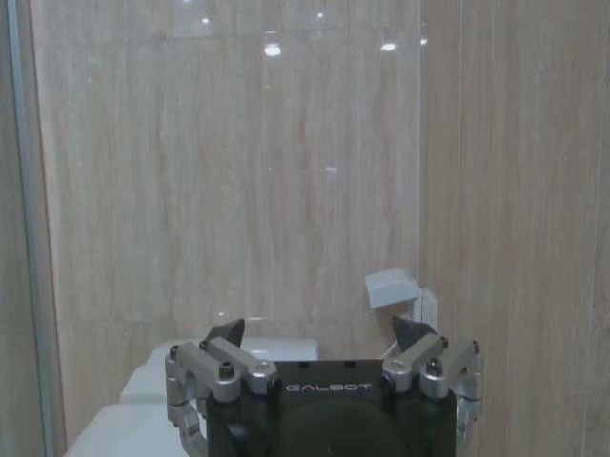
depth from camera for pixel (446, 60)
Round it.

around 62cm

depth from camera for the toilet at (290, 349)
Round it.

around 72cm

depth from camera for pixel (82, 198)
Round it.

around 88cm

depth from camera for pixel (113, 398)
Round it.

around 89cm

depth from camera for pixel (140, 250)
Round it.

around 87cm

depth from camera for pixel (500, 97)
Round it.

around 44cm

